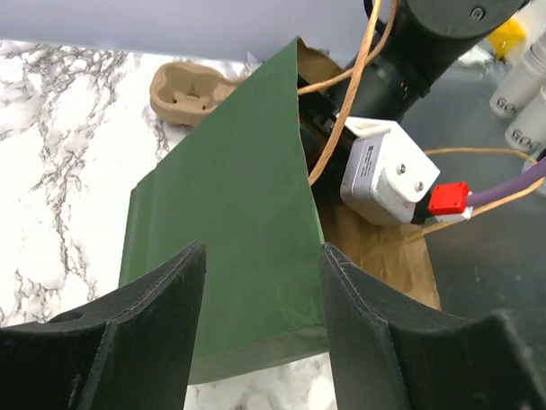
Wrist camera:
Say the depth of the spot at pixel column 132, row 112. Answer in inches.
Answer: The depth is 21.7 in.
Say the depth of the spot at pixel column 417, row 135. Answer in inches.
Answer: The depth is 26.2 in.
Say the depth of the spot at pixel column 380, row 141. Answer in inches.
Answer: The depth is 7.5 in.
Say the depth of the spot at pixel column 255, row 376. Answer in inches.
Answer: The depth is 15.4 in.
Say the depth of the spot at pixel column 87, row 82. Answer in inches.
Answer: The depth is 22.2 in.
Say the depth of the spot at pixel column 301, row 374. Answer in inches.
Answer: The depth is 15.9 in.
